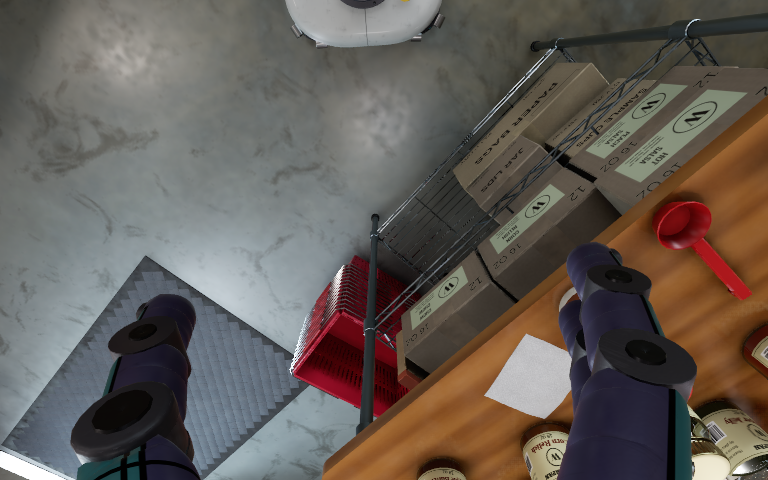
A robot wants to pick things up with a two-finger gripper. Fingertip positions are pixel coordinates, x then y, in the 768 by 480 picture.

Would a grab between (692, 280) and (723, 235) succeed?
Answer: Yes

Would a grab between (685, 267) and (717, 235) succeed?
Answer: Yes

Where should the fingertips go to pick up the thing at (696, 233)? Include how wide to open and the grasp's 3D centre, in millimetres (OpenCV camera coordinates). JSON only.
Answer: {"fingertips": [[686, 263], [714, 236]], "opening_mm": 38, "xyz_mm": [348, 11, 431]}

